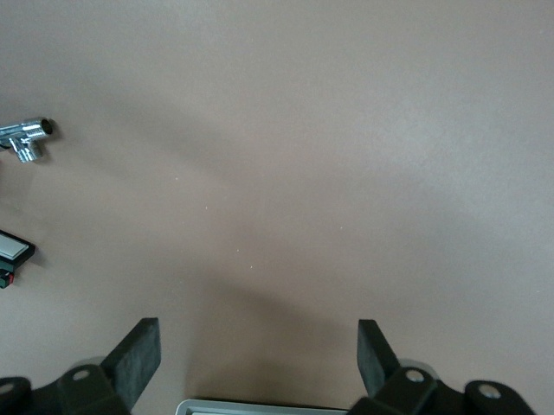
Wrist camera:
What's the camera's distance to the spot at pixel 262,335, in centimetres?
41.8
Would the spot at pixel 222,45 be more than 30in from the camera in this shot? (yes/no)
no
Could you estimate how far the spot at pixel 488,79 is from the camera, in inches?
12.3
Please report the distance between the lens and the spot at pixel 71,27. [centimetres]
29.2
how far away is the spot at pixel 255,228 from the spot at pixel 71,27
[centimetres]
25.0
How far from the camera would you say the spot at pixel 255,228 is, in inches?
14.3
